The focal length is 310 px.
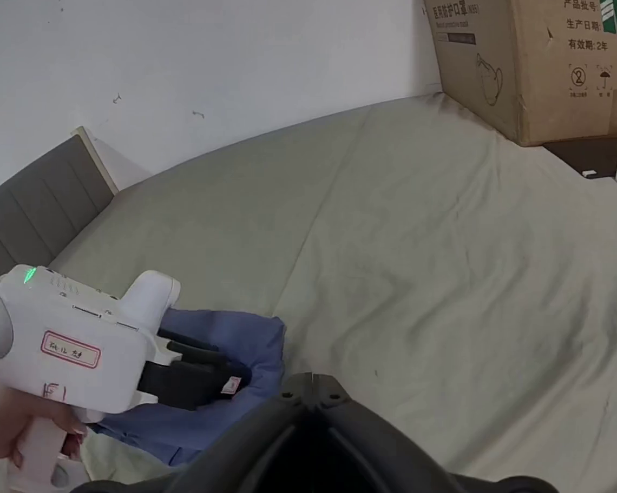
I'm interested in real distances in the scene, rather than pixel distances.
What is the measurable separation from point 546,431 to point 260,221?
51.3cm

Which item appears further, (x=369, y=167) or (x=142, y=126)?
(x=142, y=126)

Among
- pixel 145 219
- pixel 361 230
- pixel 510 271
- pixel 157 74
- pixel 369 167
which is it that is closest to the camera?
pixel 510 271

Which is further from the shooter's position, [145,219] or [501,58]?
[145,219]

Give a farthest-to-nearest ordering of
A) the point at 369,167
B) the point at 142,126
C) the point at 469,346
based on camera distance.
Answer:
the point at 142,126, the point at 369,167, the point at 469,346

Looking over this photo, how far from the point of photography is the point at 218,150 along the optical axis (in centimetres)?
115.1

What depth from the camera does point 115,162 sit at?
125.4cm

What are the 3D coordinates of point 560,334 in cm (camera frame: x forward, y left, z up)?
(21.9, -23.7, -8.2)

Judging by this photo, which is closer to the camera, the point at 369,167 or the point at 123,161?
the point at 369,167

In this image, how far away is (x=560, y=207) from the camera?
34.2cm

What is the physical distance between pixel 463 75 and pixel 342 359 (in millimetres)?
851

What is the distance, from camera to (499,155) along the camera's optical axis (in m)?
0.500

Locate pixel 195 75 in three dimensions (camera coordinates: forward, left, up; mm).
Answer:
(1021, 437, 659)

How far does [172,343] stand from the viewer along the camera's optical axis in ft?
0.697

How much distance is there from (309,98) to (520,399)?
1.117 m

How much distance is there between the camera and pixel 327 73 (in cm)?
100.2

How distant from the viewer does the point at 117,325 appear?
0.167m

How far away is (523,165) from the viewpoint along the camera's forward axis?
45.1 cm

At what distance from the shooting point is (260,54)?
97.1 cm

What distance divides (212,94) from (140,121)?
0.362 m

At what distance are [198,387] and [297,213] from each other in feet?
1.196

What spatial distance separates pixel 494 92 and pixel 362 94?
56.5 centimetres

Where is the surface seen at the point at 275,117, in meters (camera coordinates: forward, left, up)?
(1.115, 0.126, 0.499)
